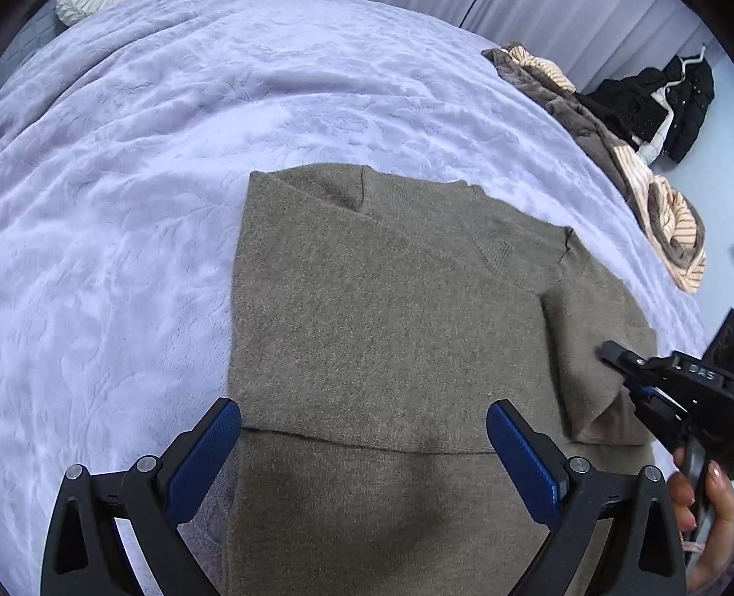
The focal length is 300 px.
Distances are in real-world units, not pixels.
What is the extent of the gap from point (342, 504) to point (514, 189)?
338 millimetres

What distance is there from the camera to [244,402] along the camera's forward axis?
0.470 feet

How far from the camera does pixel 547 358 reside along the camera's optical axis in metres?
0.207

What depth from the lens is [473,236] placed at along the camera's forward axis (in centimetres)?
23.7

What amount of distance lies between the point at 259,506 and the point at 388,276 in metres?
0.159

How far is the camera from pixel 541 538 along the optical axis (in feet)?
0.442

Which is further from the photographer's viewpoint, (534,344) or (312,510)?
(534,344)

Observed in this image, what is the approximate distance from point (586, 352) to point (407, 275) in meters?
0.160

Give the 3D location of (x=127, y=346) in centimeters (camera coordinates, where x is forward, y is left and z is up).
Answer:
(13.8, 14.6, -2.8)

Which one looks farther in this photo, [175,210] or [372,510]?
[175,210]

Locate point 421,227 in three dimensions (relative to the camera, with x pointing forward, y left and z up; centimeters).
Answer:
(22.3, -4.2, 5.4)

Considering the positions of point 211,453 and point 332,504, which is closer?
point 211,453

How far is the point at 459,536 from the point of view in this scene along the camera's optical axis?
13.2 cm

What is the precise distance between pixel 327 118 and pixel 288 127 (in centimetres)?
4.0

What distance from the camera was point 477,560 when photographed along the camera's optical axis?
0.409 feet

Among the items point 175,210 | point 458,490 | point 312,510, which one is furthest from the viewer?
point 175,210

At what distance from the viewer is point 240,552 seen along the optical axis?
4.07 inches

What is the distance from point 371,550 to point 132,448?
0.146m

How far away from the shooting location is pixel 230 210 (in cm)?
19.3

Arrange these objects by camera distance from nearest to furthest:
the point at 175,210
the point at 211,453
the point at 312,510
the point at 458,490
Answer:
1. the point at 211,453
2. the point at 312,510
3. the point at 458,490
4. the point at 175,210

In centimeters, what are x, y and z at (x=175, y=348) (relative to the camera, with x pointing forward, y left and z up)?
(14.9, 11.3, -2.8)

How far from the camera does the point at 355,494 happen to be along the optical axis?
0.135m

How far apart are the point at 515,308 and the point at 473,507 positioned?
0.152 metres
